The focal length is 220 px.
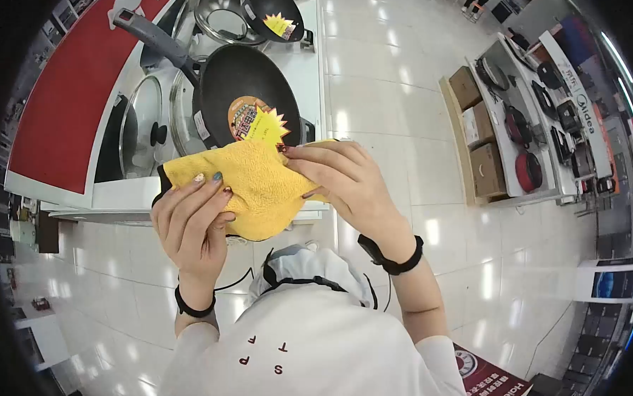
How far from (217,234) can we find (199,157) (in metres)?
0.083

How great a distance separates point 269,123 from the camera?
1.828ft

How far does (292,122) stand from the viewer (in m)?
0.587

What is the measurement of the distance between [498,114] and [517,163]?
0.465 m

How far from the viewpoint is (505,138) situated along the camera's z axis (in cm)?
125.7

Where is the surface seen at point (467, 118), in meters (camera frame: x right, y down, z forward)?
(1.467, -0.798, 1.654)

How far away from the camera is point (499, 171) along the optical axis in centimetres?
131.3

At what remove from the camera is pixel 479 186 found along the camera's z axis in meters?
1.560

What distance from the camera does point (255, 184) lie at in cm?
19.3

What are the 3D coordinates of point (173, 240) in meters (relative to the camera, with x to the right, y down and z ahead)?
(-0.141, 0.041, 0.177)

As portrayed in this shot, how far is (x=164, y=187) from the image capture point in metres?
0.196

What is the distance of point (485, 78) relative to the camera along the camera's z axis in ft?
4.480

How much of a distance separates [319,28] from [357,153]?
0.910 metres

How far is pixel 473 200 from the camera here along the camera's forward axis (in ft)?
5.472

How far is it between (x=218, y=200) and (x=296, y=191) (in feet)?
0.251

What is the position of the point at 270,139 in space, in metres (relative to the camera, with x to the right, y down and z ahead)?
(-0.120, -0.153, 0.548)
